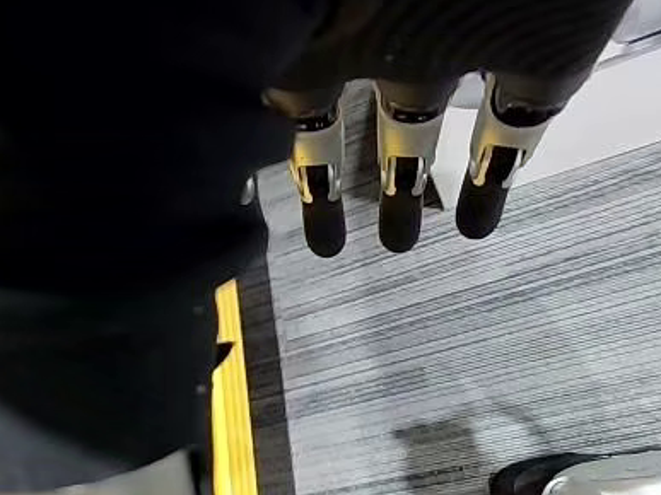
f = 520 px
### Guess how far the spot at (x=545, y=415) is from the lens. Roughly is fine. Say it as you would aloud.
five hundred twenty-six millimetres

### From where the camera is, is the spot at (x=272, y=342) the more distant one compared to the spot at (x=455, y=449)? (Y/N)
Y

### which one is more distant the spot at (x=576, y=343) or the spot at (x=0, y=456)
the spot at (x=576, y=343)

